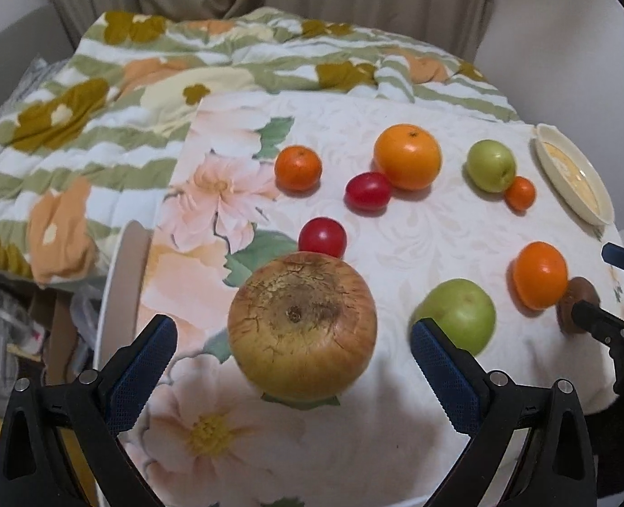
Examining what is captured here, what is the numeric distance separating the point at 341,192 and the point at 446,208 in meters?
0.097

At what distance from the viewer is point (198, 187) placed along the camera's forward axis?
206 millimetres

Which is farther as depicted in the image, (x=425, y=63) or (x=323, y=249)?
(x=425, y=63)

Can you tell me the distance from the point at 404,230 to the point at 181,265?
16.6 centimetres

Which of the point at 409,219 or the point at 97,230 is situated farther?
the point at 97,230

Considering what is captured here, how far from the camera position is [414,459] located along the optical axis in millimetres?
131

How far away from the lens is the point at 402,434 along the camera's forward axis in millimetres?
139

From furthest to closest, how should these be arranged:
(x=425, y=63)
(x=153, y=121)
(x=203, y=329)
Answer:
(x=425, y=63) > (x=153, y=121) > (x=203, y=329)

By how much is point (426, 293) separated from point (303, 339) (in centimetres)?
11.6

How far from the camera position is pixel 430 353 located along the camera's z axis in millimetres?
96

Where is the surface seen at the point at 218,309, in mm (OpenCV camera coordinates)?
(-58, 35, 166)

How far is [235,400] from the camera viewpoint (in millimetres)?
141

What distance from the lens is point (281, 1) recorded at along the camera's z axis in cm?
88.3

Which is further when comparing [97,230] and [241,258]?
[97,230]

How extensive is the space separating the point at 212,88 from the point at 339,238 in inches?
22.84

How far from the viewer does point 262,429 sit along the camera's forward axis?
0.442 ft

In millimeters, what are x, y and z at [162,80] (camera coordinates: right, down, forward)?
(-366, -427, 518)

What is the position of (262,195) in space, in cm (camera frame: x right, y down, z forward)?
(-3.8, -4.5, 21.0)

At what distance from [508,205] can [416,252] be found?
0.485 feet

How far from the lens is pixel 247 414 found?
138mm

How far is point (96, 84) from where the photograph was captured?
0.496 m

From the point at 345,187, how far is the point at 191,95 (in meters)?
0.521

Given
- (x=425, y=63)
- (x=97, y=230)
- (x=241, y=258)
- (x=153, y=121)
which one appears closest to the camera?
(x=241, y=258)
